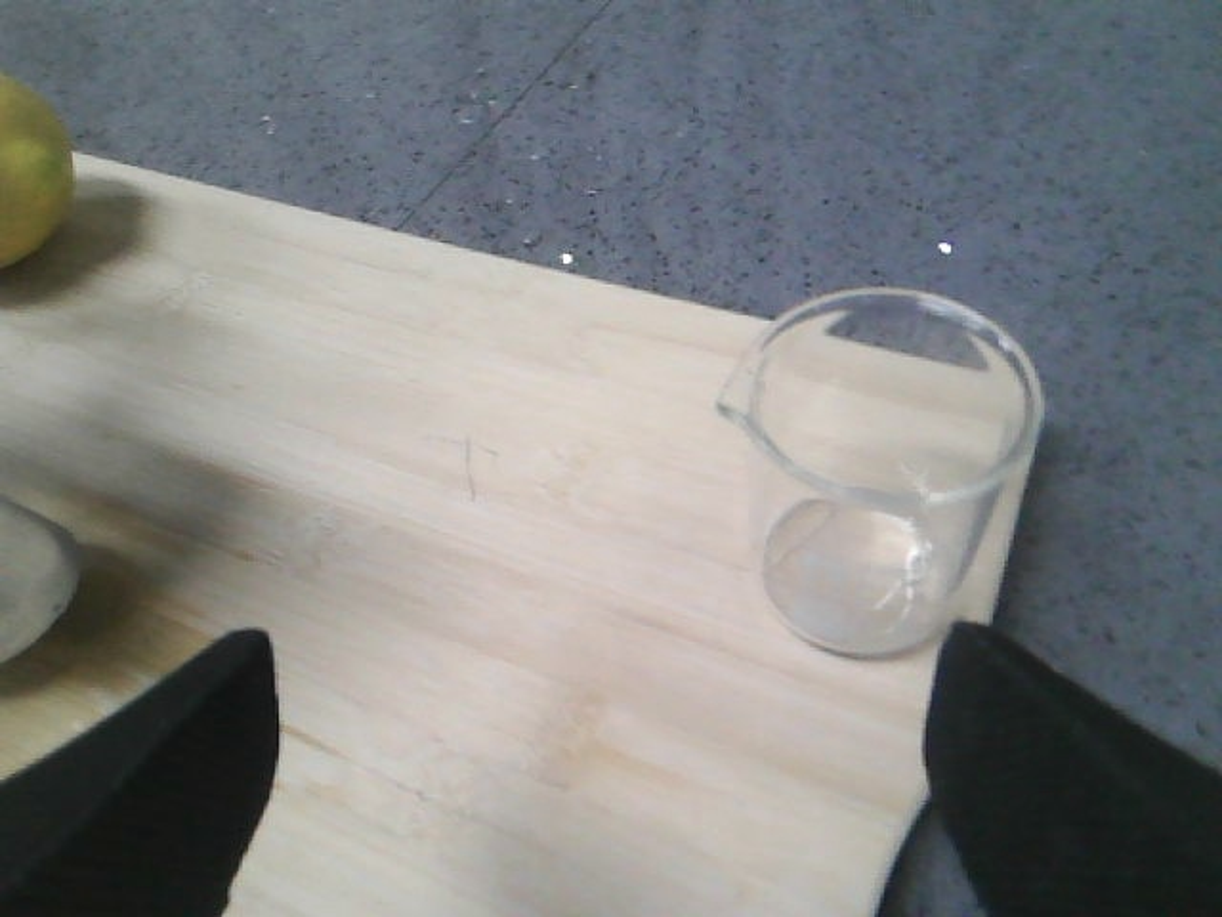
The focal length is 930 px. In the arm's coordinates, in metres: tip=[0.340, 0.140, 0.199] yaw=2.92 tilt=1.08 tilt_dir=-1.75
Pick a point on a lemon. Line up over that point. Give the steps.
Lemon: at (35, 148)
Going straight down, the gripper lands at: (660, 865)
Gap right in the picture ≈ -0.169 m
Gap up in the picture ≈ 0.197 m
Picture right, in the arm's axes = (cos(yaw), sin(yaw)) = (cos(2.92), sin(2.92)) = (-0.976, 0.220)
Picture up, in the arm's axes = (-sin(yaw), cos(yaw)) = (-0.220, -0.976)
Move = gap right * picture right + gap up * picture up = -0.169 * (-0.976, 0.220) + 0.197 * (-0.220, -0.976) = (0.122, -0.229) m
Goal = tip + move = (0.340, 0.140) + (0.122, -0.229) = (0.462, -0.089) m
Distance to move = sqrt(0.122^2 + (-0.229)^2) = 0.259 m
Lined up already (within 0.02 m)? 0.259 >= 0.02, so no
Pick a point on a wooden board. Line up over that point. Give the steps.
Wooden board: at (447, 467)
Going straight down, the gripper lands at: (660, 865)
Gap right in the picture ≈ -0.047 m
Gap up in the picture ≈ 0.096 m
Picture right, in the arm's axes = (cos(yaw), sin(yaw)) = (cos(2.92), sin(2.92)) = (-0.976, 0.220)
Picture up, in the arm's axes = (-sin(yaw), cos(yaw)) = (-0.220, -0.976)
Move = gap right * picture right + gap up * picture up = -0.047 * (-0.976, 0.220) + 0.096 * (-0.220, -0.976) = (0.025, -0.104) m
Goal = tip + move = (0.340, 0.140) + (0.025, -0.104) = (0.365, 0.036) m
Distance to move = sqrt(0.025^2 + (-0.104)^2) = 0.107 m
Lined up already (within 0.02 m)? 0.107 >= 0.02, so no
